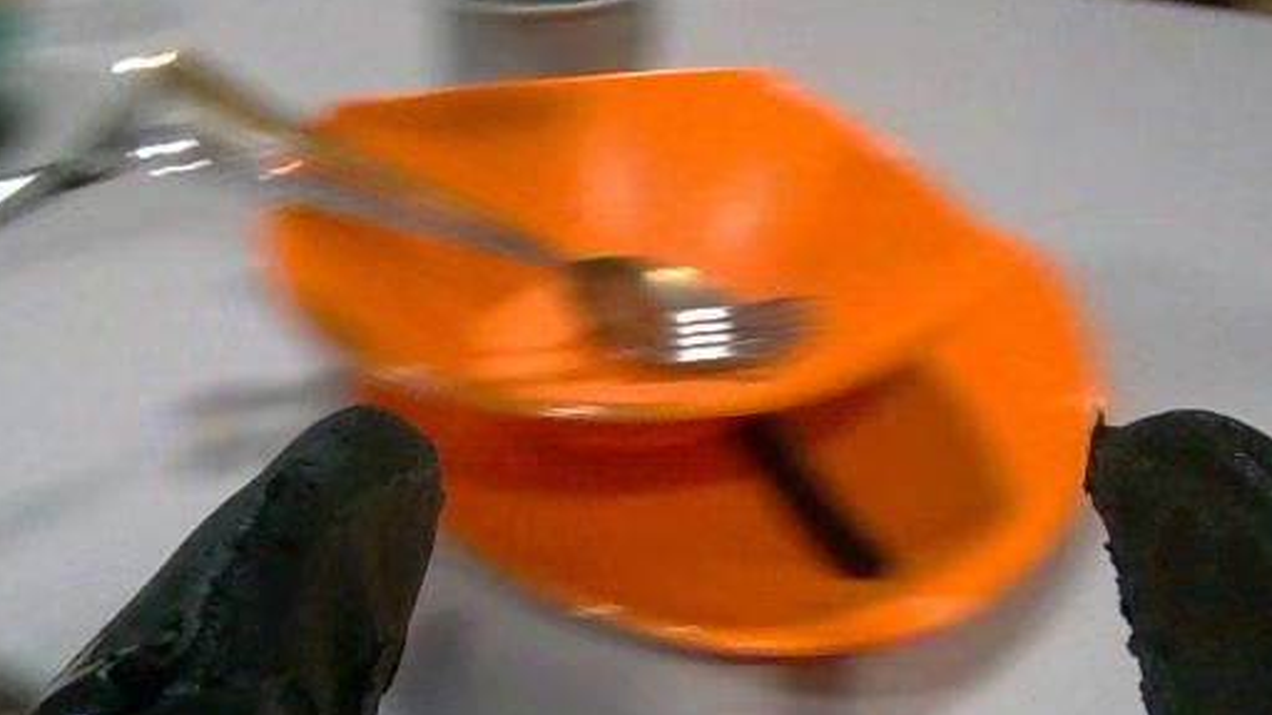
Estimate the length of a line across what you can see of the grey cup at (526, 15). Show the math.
Actual size ≈ 7.9 cm
Edges: (434, 21), (655, 7)
Size in pixels = √((655 − 434)² + (21 − 7)²) = 221 px
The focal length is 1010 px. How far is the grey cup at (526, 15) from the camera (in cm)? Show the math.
Depth = focal length × actual size / size in pixels = 1010 × 7.9 / 221 = 36.1 cm
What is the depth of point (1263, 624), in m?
0.074
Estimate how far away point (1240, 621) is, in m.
0.077
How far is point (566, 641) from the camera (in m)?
0.222
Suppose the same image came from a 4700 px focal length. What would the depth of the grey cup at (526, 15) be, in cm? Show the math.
Depth = focal length × actual size / size in pixels = 4700 × 7.9 / 221 = 168.0 cm
